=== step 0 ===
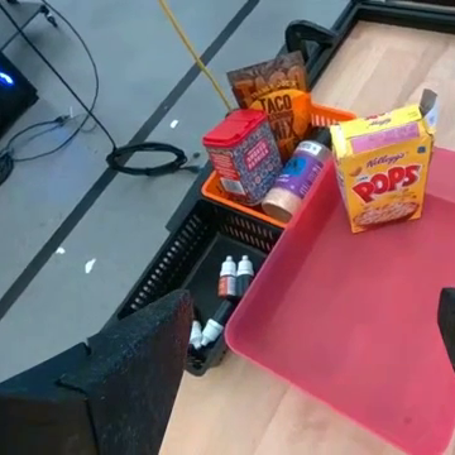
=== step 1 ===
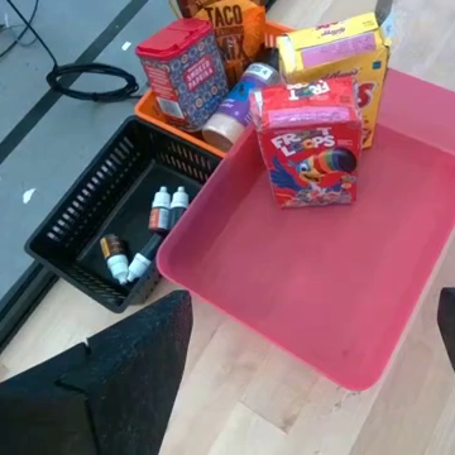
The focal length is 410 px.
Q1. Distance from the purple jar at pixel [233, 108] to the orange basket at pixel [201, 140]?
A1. 47 mm

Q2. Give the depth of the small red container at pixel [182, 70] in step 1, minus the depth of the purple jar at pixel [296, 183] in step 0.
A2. -64 mm

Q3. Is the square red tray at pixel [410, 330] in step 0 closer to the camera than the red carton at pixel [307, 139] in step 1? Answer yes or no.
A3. no

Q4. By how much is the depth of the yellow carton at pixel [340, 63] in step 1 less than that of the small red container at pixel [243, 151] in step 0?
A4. 112 mm

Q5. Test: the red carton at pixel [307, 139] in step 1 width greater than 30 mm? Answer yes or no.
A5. yes

